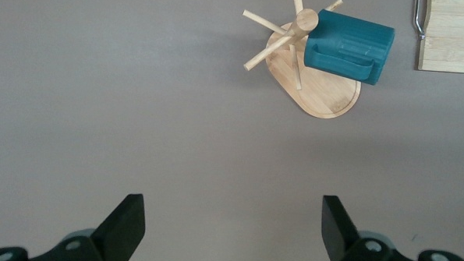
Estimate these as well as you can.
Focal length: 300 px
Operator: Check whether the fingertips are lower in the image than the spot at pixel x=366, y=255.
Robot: no
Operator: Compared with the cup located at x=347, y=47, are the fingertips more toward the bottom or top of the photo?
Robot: bottom
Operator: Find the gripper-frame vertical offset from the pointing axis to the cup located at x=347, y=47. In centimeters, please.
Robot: 10.8 up
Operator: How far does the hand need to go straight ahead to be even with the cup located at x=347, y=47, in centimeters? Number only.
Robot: 21.7
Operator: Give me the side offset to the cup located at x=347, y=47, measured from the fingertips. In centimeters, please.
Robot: 12.7 to the right
